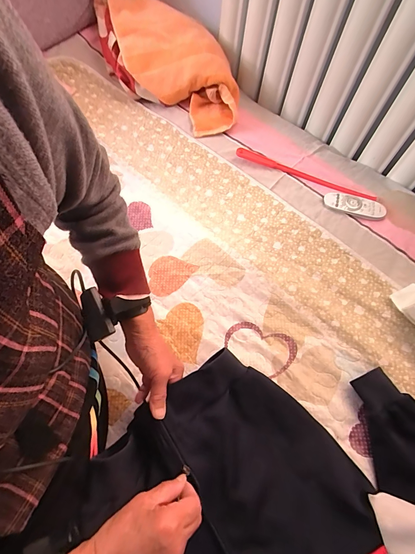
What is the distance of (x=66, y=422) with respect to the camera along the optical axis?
1.126ft

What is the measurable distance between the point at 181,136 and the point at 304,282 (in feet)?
1.561

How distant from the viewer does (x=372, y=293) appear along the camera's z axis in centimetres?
57.3

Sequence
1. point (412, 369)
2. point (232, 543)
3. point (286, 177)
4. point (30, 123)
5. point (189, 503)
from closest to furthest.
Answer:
point (30, 123)
point (189, 503)
point (232, 543)
point (412, 369)
point (286, 177)

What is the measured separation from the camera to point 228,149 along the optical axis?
0.718 metres

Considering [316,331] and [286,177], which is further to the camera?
[286,177]

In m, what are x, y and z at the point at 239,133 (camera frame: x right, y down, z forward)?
(0.082, -0.367, 0.740)

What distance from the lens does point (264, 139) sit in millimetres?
726

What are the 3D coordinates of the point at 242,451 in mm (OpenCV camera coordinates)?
(51, 253, 419)

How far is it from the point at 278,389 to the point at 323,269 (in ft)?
0.861

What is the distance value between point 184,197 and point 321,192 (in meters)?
0.315

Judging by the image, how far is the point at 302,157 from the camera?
0.700 m

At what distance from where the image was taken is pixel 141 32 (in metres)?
0.761

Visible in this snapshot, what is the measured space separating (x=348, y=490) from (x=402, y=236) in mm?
499

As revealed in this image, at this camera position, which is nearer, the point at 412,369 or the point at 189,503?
the point at 189,503

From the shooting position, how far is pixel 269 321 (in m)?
0.550

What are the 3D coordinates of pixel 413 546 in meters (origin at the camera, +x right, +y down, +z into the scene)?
(0.265, 0.347, 0.372)

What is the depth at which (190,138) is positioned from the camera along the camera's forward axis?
739 mm

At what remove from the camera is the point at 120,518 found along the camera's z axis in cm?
29.7

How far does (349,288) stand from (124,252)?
1.449 feet

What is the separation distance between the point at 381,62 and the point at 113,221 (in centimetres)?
73.5

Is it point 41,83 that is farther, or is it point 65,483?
point 65,483

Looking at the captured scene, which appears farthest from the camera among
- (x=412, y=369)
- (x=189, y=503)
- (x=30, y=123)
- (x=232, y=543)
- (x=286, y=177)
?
(x=286, y=177)
